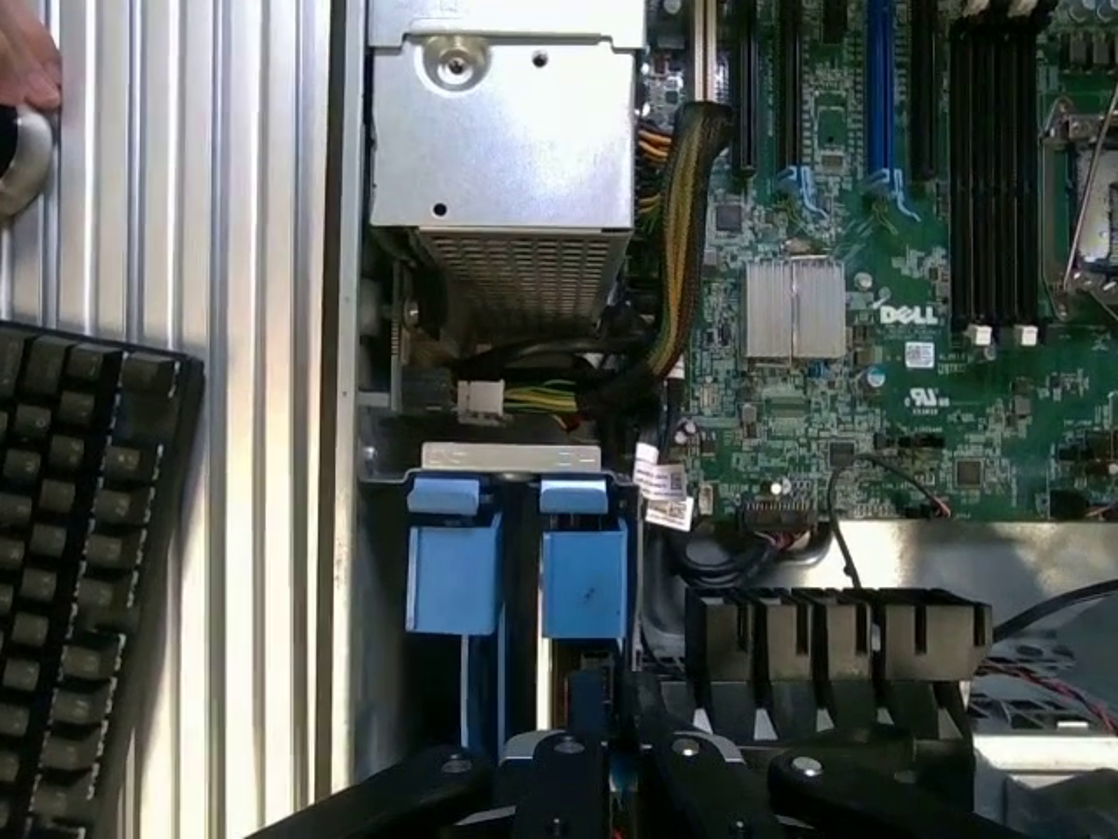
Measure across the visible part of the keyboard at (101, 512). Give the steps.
Actual size: about 19.1 cm
Opposite edges: (101, 343), (101, 780)
Size in the image = 780 - 343 = 437 px
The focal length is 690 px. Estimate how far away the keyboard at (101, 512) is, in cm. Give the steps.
Depth = focal length * actual size / size in the image = 690 * 19.1 / 437 = 30.2 cm
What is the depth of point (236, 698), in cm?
32.7
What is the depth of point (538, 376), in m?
0.27
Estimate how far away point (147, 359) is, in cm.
29.6
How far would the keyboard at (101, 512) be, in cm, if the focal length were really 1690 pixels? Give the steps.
Depth = focal length * actual size / size in the image = 1690 * 19.1 / 437 = 73.9 cm
